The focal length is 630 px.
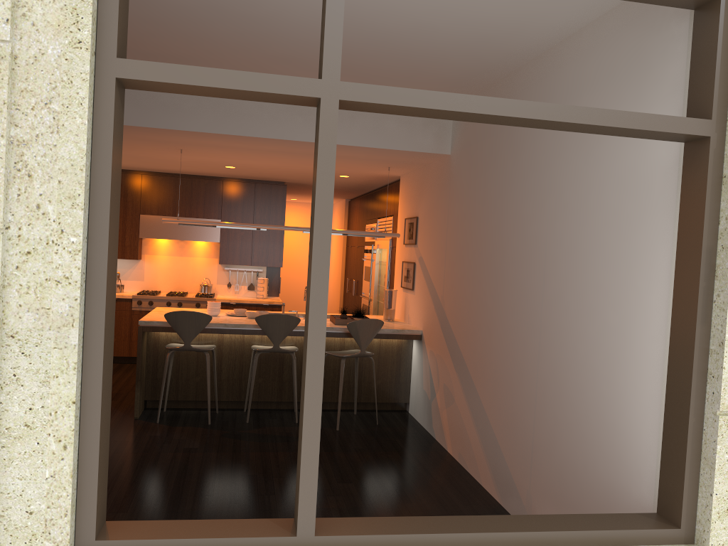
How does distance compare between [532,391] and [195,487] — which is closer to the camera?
[532,391]

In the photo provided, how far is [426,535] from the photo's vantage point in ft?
7.57

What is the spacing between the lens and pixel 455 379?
5308 millimetres

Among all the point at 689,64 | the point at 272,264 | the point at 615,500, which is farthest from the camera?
the point at 272,264

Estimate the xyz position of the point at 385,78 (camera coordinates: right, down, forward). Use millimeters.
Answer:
(166, -1488, 4824)

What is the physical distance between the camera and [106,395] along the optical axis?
7.13 feet

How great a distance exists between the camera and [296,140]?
5459 millimetres

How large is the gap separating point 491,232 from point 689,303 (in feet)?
7.42

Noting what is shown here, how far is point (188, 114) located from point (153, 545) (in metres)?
3.94

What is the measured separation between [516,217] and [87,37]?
118 inches

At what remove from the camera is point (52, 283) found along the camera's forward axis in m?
2.01

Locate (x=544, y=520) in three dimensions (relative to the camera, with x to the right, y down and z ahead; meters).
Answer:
(0.71, 0.98, 2.49)

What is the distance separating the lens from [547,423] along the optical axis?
3.72 m

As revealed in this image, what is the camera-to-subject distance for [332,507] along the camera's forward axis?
13.4 ft

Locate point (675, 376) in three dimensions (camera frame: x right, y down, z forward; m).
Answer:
(1.26, 0.42, 2.56)

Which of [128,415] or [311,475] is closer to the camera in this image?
[311,475]

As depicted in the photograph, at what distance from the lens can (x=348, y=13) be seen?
354cm

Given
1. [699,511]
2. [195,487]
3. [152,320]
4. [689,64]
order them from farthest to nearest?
[152,320]
[195,487]
[689,64]
[699,511]

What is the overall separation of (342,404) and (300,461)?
14.5 ft

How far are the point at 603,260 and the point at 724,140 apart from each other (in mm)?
927

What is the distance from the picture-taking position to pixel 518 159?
4294mm

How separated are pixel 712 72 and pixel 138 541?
2.72m

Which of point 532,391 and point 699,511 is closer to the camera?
point 699,511
